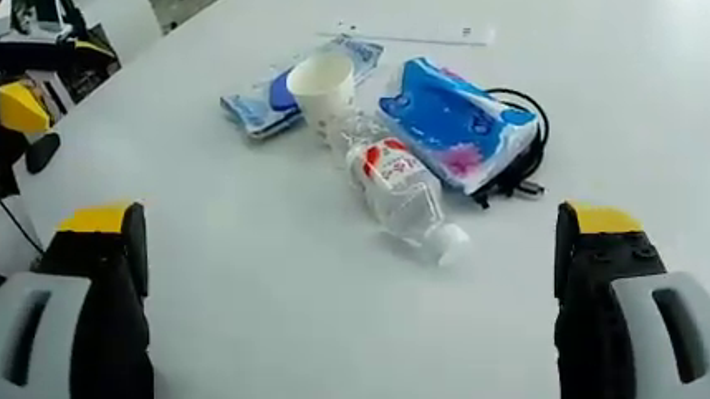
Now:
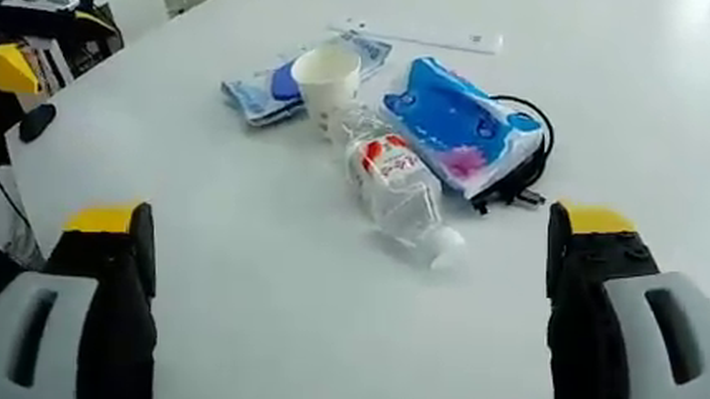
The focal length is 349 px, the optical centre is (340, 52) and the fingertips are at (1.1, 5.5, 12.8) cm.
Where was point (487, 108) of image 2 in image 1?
[480, 106]
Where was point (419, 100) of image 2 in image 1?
[413, 101]
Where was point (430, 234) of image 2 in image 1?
[434, 232]
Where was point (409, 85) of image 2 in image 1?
[403, 87]
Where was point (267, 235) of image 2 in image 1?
[276, 245]
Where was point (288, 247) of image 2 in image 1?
[298, 255]
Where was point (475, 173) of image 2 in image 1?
[473, 169]
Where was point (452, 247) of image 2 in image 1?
[456, 244]
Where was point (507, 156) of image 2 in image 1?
[503, 151]
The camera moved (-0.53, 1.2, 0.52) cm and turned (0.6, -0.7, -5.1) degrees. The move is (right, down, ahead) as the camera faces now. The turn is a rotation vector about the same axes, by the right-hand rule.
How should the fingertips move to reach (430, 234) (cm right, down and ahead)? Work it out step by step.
In image 1: (434, 232)
Lens distortion: too large to triangulate
Estimated depth ≈ 24.0 cm
Right of the camera ≈ 7.1 cm
Down from the camera ≈ 14.2 cm
From the fingertips = (right, down, depth) - fingertips = (7.1, 14.2, 24.0) - (1.1, 5.5, 12.8) = (6.0, 8.7, 11.2) cm
Is that point where the fingertips would close? no
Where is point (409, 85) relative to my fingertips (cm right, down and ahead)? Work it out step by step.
In image 1: (403, 87)
Lens distortion: small
Corrected for the turn = (403, 87) rotated by (-0.6, 0.7, 5.1) degrees = (404, 96)
Disparity in y = 96 - 85 = 11 px
Pixels from centre = 96 - 52 = 44 px
Depth = (focal length * move down - pixels from centre * move ahead) / disparity = (349 * 1.2 - 44 * 0.52) / 11 = (418.8 - 22.88) / 11 = 395.92 / 11 = 36.0 cm
Right of the camera ≈ 7.3 cm
Down from the camera ≈ 3.4 cm
From the fingertips = (right, down, depth) - fingertips = (7.3, 3.4, 36.0) - (1.1, 5.5, 12.8) = (6.2, -2.1, 23.2) cm
Is that point where the fingertips would close? no
